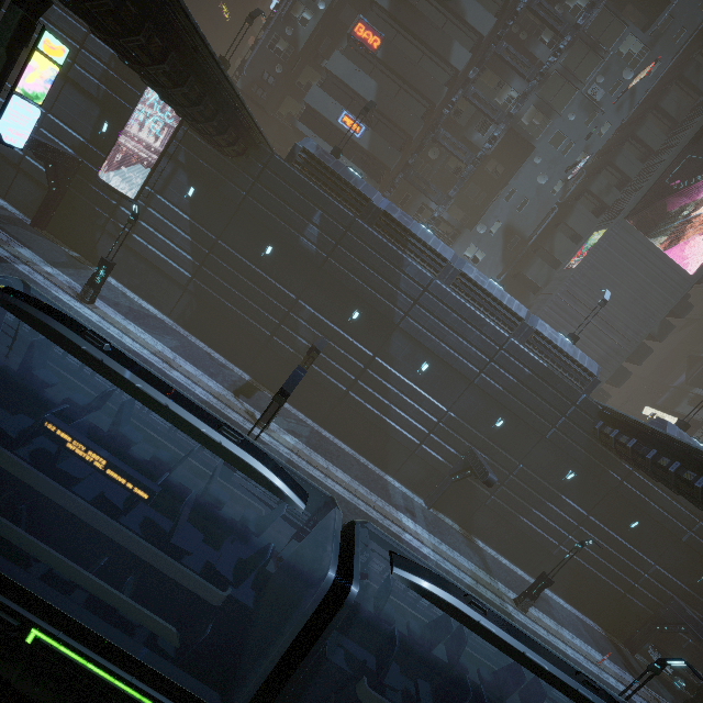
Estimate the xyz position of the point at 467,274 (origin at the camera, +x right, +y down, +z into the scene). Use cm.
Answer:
(717, -479, 2173)

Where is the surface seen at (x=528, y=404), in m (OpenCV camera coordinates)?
(11.30, 3.39, 22.39)

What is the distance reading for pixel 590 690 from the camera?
664 cm

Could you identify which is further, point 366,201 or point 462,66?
point 462,66

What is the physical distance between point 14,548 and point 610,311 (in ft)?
131

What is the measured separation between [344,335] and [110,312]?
12.7 metres

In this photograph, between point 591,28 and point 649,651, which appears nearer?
point 649,651

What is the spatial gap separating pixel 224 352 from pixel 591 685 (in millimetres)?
21403

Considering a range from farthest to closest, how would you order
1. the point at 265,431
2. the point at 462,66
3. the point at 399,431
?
the point at 462,66 > the point at 399,431 > the point at 265,431

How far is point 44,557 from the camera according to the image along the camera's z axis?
5.38 m

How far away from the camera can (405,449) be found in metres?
23.4

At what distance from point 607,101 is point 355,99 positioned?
72.8 ft

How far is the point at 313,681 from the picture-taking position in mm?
7473

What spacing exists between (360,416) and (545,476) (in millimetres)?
12906

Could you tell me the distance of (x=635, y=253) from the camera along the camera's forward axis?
31250 mm

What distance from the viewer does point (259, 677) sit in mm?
5418

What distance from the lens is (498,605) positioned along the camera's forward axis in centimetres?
1827

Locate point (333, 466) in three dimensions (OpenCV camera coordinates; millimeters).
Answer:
(-1014, 6419, 19656)

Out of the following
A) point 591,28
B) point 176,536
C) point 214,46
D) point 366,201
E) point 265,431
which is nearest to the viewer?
point 176,536

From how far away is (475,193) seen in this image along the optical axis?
36.6m

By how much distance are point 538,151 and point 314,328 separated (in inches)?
1060

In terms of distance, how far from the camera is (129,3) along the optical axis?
32.3ft

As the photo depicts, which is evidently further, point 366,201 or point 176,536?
point 366,201
